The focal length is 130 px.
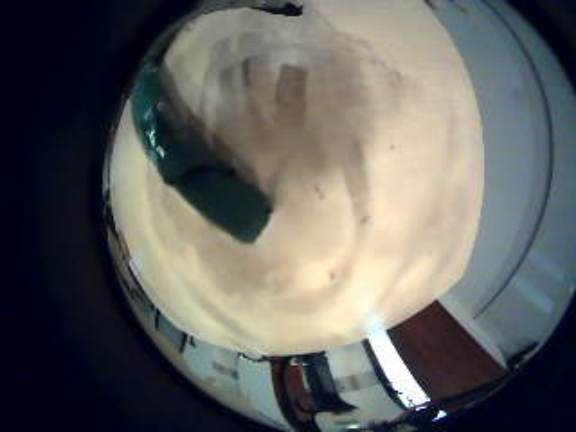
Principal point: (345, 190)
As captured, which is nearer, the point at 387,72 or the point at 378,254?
the point at 387,72

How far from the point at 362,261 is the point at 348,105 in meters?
0.127

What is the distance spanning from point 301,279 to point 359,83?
162 millimetres

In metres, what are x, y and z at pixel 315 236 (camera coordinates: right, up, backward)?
(-0.022, -0.035, -0.096)

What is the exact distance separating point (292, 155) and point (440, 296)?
39.2 cm

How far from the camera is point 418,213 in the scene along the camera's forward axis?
11.9cm

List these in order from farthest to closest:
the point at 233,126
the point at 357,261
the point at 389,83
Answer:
1. the point at 357,261
2. the point at 389,83
3. the point at 233,126

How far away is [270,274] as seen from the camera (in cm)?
9.4

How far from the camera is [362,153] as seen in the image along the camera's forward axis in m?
0.090

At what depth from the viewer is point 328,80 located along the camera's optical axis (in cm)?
7.2

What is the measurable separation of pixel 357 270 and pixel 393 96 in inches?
5.99

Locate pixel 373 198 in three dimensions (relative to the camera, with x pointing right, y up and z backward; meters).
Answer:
(0.021, -0.007, -0.101)

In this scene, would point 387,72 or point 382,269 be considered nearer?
point 387,72

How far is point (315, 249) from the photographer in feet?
0.323

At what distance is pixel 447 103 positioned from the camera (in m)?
0.100

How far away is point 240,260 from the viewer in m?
0.084

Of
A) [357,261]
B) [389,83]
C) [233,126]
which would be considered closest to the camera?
[233,126]

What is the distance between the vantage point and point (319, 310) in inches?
4.71

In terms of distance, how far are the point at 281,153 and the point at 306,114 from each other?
0.029m

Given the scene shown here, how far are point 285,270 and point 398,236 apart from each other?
0.106m

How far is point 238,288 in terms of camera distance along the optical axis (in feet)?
0.291

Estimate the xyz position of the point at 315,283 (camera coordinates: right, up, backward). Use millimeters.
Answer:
(-28, -86, -107)

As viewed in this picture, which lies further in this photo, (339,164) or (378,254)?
(378,254)
